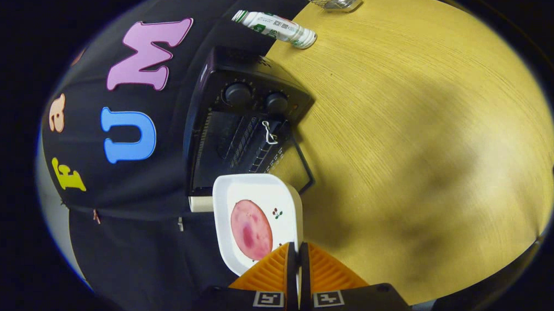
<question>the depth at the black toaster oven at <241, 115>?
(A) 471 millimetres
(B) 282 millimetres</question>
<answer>(B)</answer>
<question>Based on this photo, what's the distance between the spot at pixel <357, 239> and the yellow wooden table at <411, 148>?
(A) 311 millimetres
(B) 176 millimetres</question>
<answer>(B)</answer>
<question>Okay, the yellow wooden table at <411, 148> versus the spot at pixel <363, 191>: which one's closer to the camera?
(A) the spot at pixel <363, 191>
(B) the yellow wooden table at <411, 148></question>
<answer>(B)</answer>
